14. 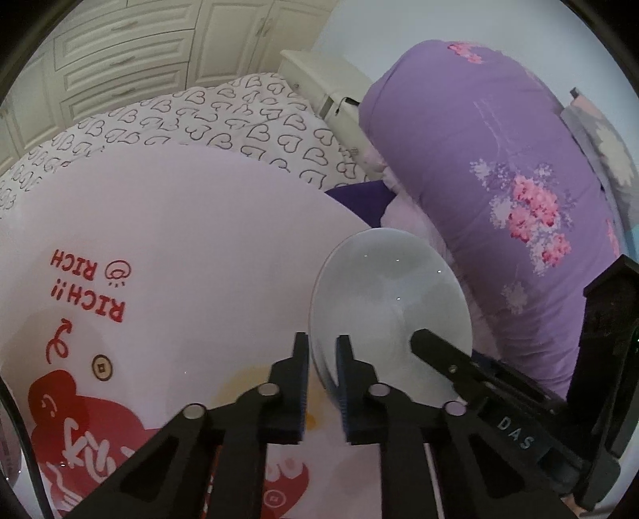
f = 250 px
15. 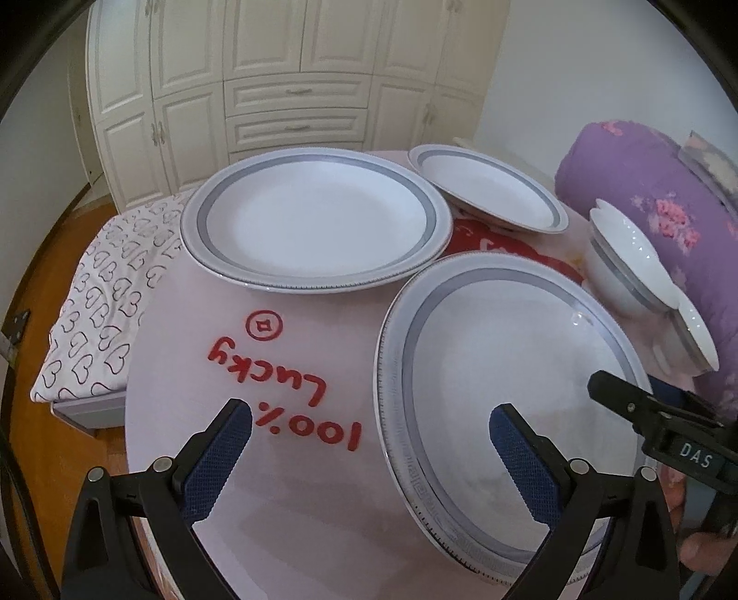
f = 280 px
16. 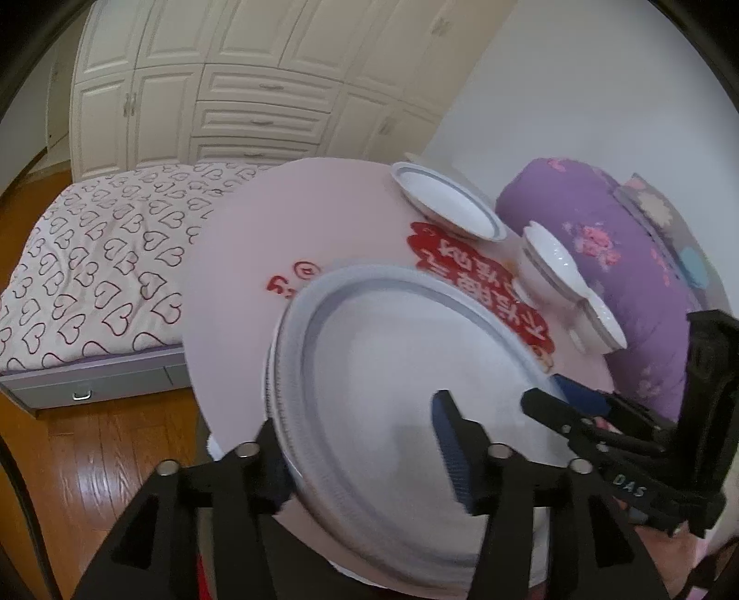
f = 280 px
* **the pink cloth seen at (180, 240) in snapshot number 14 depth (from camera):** 13 centimeters
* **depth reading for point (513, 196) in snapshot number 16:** 68 centimeters
